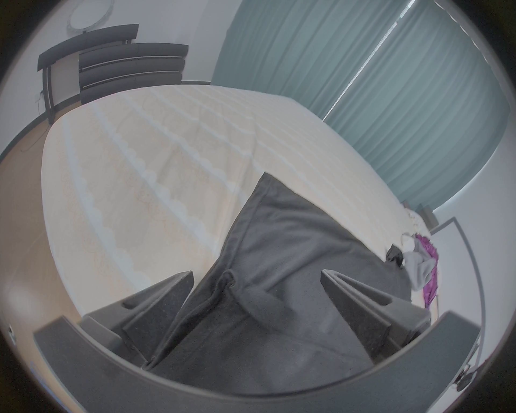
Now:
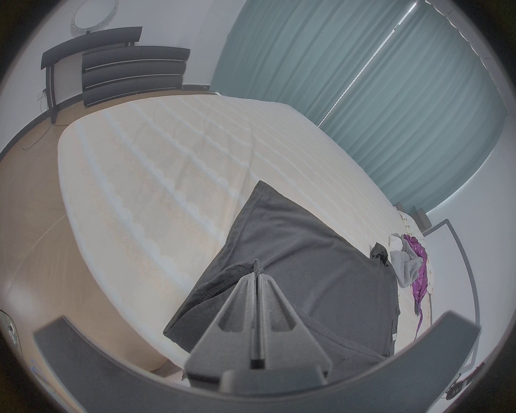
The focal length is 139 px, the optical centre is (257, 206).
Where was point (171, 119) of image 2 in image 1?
[162, 106]
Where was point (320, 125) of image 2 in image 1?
[325, 119]
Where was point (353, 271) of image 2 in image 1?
[371, 279]
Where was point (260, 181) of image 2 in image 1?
[265, 174]
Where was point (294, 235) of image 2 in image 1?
[308, 240]
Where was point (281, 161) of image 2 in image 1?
[288, 152]
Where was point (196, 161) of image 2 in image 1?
[187, 149]
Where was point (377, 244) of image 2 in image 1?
[393, 246]
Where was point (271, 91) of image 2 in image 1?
[273, 86]
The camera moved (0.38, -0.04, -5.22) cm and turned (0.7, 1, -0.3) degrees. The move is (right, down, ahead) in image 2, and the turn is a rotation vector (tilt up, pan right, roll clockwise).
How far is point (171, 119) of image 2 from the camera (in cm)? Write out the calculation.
Same point in image 1: (162, 106)
Lens distortion: too large to triangulate
Estimated depth ≈ 27.9 cm
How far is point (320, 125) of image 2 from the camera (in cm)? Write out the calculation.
Same point in image 1: (325, 119)
Lens distortion: too large to triangulate
Estimated depth ≈ 128.1 cm
